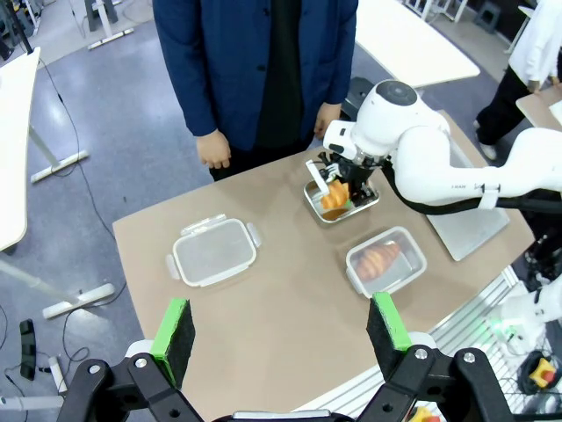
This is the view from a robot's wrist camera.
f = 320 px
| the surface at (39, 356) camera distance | 131.1 centimeters |
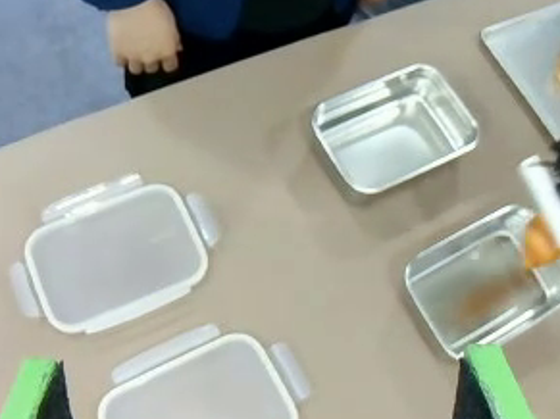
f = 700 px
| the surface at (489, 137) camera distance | 87.3 centimeters |
